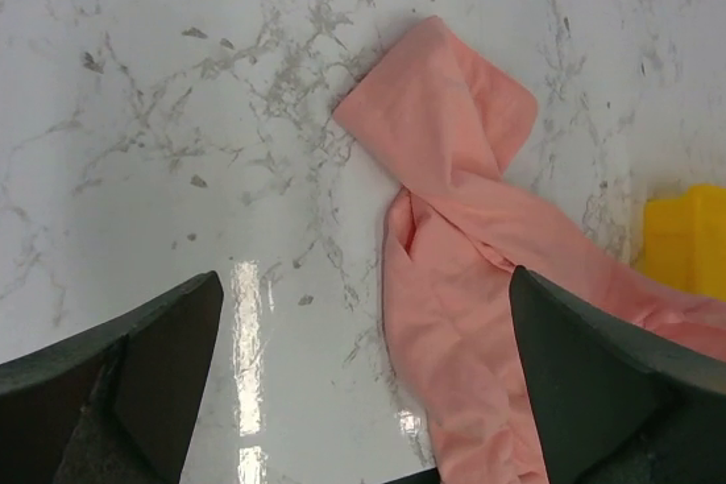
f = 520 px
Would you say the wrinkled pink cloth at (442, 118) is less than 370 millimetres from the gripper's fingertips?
Yes
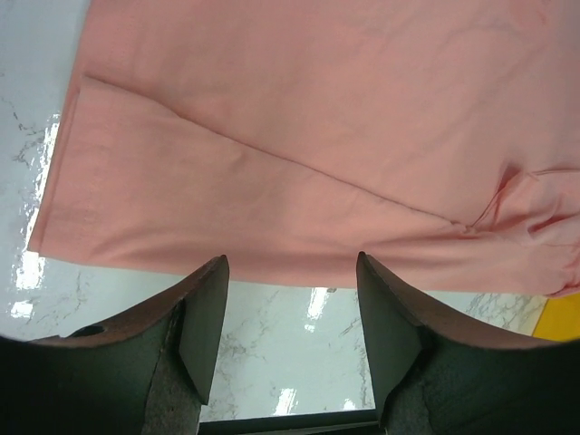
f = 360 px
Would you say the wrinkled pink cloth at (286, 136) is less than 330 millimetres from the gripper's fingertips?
Yes
